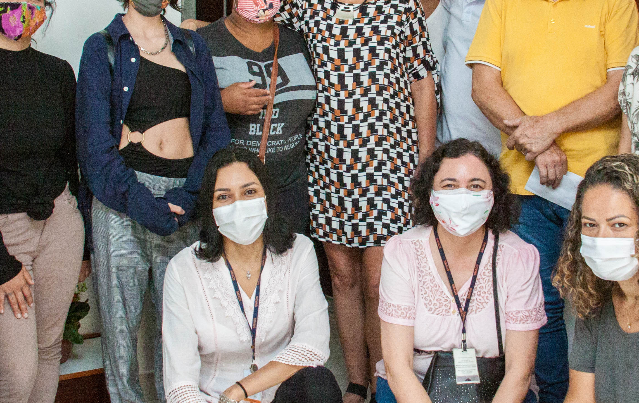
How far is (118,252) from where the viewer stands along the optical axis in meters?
2.89

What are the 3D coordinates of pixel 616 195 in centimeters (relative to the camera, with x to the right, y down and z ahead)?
(60, -1, 201)

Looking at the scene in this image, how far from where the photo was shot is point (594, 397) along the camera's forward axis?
7.16 ft

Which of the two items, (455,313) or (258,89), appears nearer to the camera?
(455,313)

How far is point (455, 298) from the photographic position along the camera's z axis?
253 cm

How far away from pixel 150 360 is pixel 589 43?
192 centimetres

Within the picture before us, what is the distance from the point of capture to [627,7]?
2.76m

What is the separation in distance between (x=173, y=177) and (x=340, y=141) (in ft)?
1.70

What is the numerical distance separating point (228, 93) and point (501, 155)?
0.84m

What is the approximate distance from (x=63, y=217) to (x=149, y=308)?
78cm

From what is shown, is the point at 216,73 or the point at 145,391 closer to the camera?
the point at 216,73

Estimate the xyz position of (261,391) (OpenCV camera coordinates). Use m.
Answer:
(-0.14, 0.48, 2.55)

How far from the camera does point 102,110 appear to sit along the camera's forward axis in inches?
108

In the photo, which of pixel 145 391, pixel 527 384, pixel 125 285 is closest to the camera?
pixel 527 384

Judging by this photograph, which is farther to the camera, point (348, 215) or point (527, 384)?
point (348, 215)

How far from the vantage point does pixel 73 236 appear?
2853mm

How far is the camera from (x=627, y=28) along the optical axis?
9.03ft

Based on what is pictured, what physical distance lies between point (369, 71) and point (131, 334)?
104 centimetres

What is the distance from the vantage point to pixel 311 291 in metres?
2.67

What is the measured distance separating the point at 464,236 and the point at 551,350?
0.56 metres

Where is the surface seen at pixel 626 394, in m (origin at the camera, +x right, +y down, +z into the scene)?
(0.64, 0.40, 2.08)

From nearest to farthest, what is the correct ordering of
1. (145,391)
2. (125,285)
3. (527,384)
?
1. (527,384)
2. (125,285)
3. (145,391)

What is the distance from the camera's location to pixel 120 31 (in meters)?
2.81
